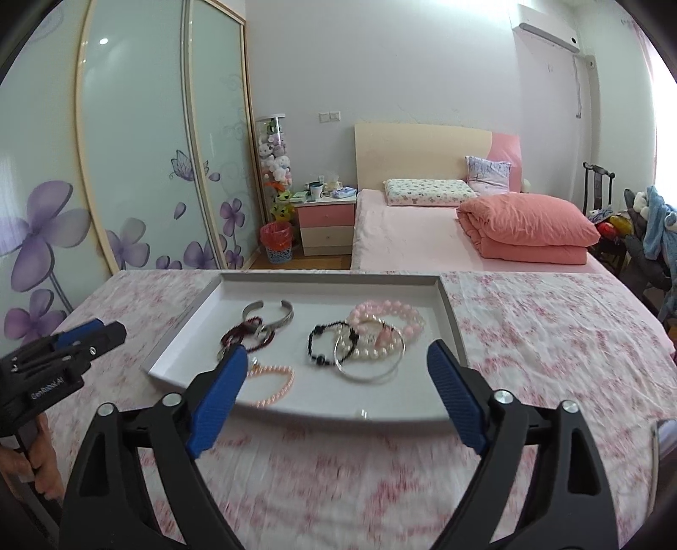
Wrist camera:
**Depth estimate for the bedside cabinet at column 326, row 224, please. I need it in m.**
It's 1.994 m away.

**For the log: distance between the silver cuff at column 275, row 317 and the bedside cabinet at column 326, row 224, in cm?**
I get 171.9 cm.

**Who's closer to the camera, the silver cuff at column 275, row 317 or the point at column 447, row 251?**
It looks like the silver cuff at column 275, row 317 is nearer.

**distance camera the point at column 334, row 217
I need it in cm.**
Around 195.6 cm.

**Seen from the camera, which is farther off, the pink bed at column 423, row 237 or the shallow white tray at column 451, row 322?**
The pink bed is deeper.

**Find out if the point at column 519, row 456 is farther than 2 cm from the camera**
yes

